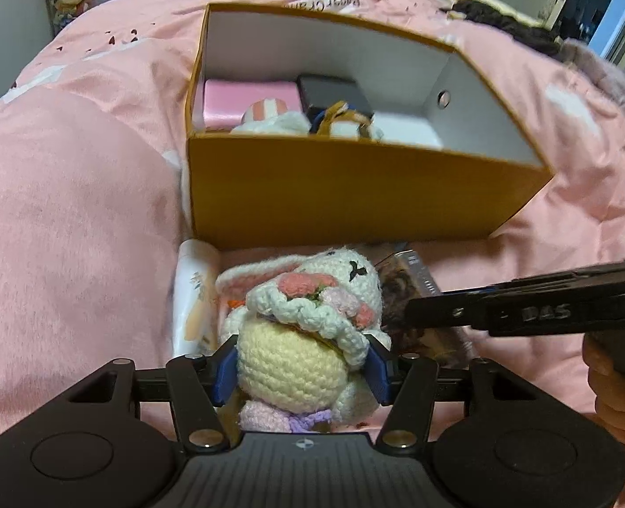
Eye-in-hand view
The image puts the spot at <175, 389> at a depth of 0.076 m.
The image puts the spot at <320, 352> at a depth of 0.116 m.
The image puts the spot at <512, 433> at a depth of 0.053 m.
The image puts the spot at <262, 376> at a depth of 0.114 m.
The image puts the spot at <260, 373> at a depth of 0.115 m.
